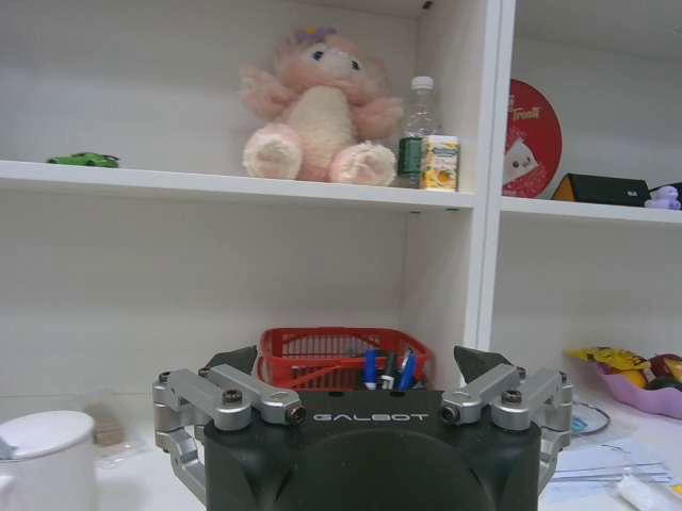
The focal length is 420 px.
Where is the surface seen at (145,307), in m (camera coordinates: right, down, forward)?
(-0.313, 0.079, 0.684)

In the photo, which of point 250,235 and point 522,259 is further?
point 522,259

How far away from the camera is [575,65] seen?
2.636 ft

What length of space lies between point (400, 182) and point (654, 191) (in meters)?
0.51

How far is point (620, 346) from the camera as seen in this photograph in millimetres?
878

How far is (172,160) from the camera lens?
67.7cm

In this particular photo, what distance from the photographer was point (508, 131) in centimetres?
70.8

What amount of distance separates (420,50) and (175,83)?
415 mm

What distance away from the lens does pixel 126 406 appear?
64.9 centimetres

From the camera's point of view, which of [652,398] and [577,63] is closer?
[652,398]

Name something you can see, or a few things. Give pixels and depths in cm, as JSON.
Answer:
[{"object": "pen cup", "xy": [386, 368], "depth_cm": 53.8}]

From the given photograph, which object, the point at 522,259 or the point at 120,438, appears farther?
the point at 522,259

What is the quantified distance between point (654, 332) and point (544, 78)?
0.59 metres

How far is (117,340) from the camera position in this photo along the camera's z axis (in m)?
0.68

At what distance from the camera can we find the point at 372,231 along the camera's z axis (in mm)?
748

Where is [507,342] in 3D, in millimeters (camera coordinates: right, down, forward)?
(343, 165, 827)

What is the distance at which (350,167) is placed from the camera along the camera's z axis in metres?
0.52

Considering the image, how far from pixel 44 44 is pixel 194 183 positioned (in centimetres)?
41.2
